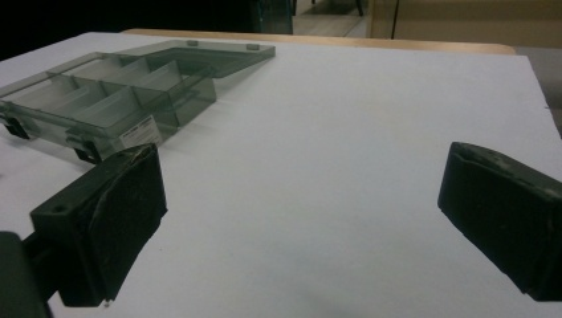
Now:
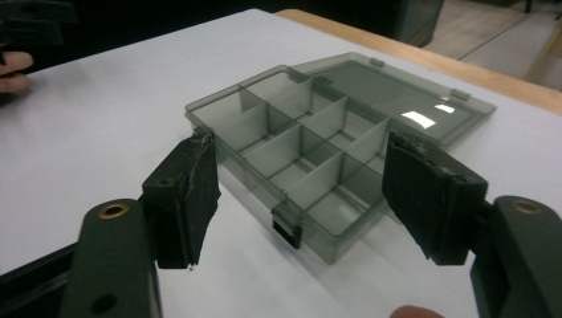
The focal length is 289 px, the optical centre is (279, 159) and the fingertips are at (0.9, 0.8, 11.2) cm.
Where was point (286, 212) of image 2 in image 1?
[74, 132]
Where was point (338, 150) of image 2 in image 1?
[129, 85]
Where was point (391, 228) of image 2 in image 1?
[186, 134]
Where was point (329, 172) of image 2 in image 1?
[124, 103]
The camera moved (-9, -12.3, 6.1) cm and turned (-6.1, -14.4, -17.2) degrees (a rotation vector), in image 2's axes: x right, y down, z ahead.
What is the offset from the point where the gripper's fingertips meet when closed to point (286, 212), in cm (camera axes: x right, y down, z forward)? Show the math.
Same point in image 1: (74, 132)
Lens distortion: small
Without the rotation = (74, 132) rotated by (6.1, 14.4, 17.2) degrees = (183, 62)
Disparity in y = 62 - 212 = -150 px
Pixels from centre = 62 - 159 = -97 px
Depth = (focal length * move down - pixels from centre * move ahead) / disparity = (289 * (-12.3) - (-97) * 6.1) / (-150) = (-3554.7 - (-591.7)) / (-150) = -2963 / (-150) = 19.8 cm
Right of the camera = (x - centre x) * depth / focal length = (286 - 279) * 19.8 / 289 = 0.5 cm
Down from the camera = (y - centre y) * depth / focal length = (212 - 159) * 19.8 / 289 = 3.6 cm
From the fingertips = (right, down, depth) - fingertips = (0.5, 3.6, 19.8) - (0.9, 0.8, 11.2) = (-0.4, 2.8, 8.6) cm
Is that point where the fingertips would close? no
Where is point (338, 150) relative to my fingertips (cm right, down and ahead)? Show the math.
Same point in image 1: (129, 85)
Lens distortion: small
Without the rotation = (129, 85) rotated by (6.1, 14.4, 17.2) degrees = (238, 30)
Disparity in y = 30 - 150 = -120 px
Pixels from centre = 30 - 159 = -129 px
Depth = (focal length * move down - pixels from centre * move ahead) / disparity = (289 * (-12.3) - (-129) * 6.1) / (-120) = (-3554.7 - (-786.9)) / (-120) = -2767.8 / (-120) = 23.1 cm
Right of the camera = (x - centre x) * depth / focal length = (338 - 279) * 23.1 / 289 = 4.7 cm
Down from the camera = (y - centre y) * depth / focal length = (150 - 159) * 23.1 / 289 = -0.7 cm
From the fingertips = (right, down, depth) - fingertips = (4.7, -0.7, 23.1) - (0.9, 0.8, 11.2) = (3.8, -1.5, 11.9) cm
Is that point where the fingertips would close? no
